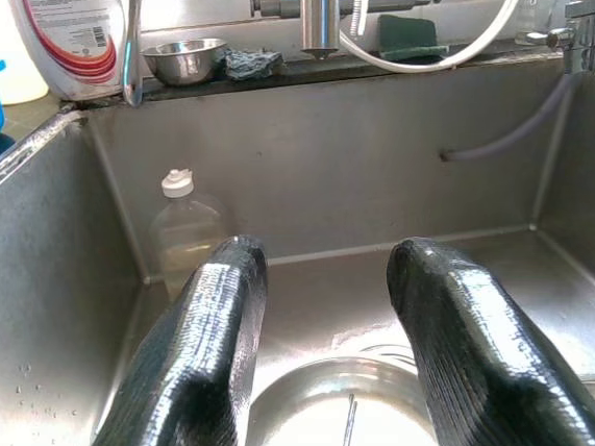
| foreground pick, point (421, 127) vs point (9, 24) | Point (9, 24). |
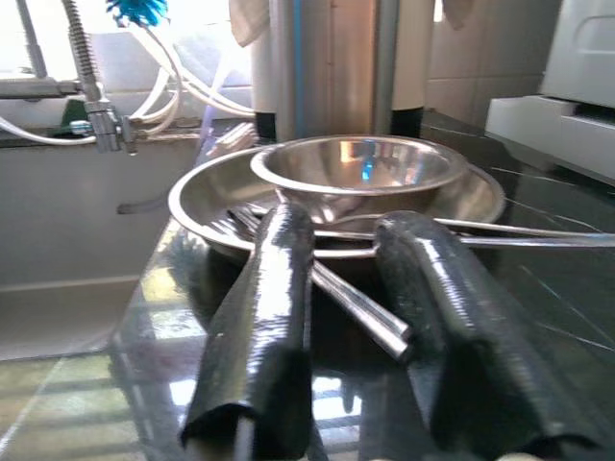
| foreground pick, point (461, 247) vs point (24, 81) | Point (461, 247). |
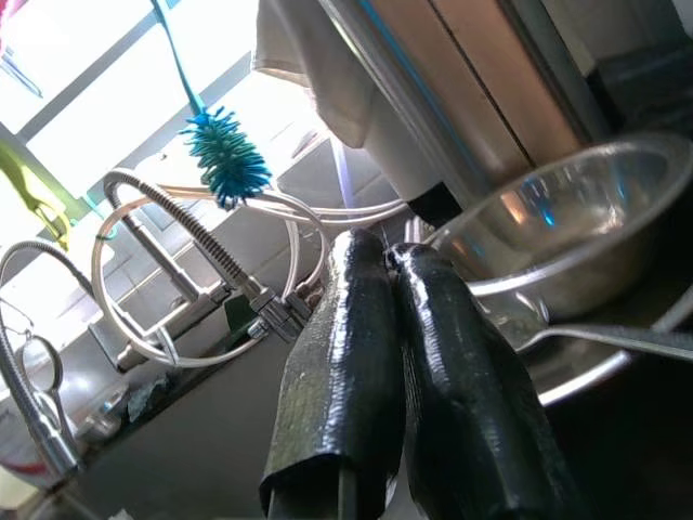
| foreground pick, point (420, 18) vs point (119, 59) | Point (420, 18). |
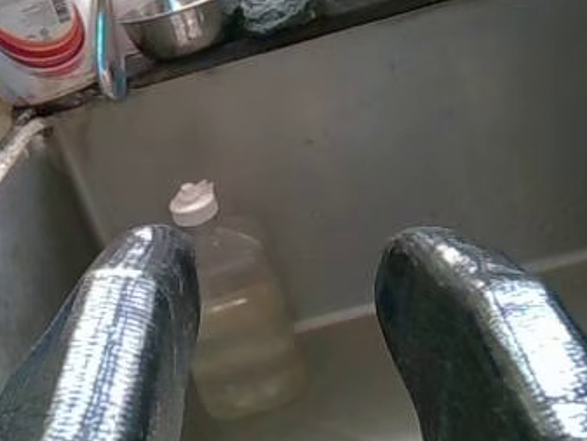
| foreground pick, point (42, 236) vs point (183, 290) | Point (183, 290). |
